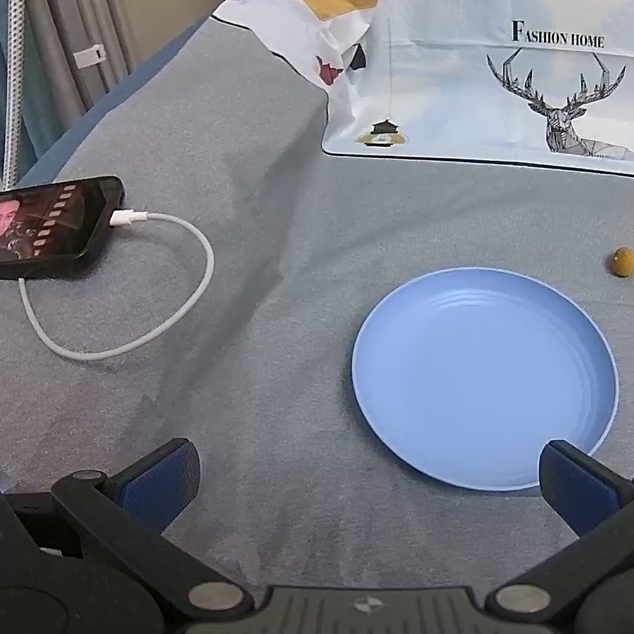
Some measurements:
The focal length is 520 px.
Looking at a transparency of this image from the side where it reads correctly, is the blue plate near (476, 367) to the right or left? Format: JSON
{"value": "right"}
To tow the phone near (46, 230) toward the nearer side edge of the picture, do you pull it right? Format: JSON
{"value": "no"}
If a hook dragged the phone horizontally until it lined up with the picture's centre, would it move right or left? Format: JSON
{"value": "right"}
